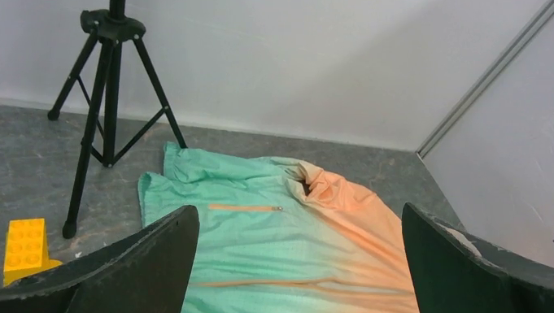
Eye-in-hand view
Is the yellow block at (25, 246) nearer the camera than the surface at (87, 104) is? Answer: yes
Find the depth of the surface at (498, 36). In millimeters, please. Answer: roughly 867 mm
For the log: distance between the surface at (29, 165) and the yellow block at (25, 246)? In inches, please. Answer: roughly 10.8 in
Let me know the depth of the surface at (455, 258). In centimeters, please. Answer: roughly 9.2 cm
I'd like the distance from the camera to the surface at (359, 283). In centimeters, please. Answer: roughly 67.6 cm
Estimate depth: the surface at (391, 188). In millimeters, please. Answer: roughly 936 mm
